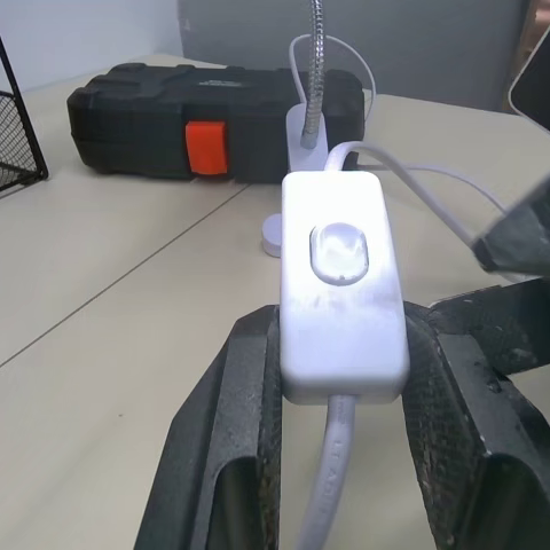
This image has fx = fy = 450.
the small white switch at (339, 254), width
Roughly 1.1 cm
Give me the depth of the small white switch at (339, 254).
Roughly 8.6 cm
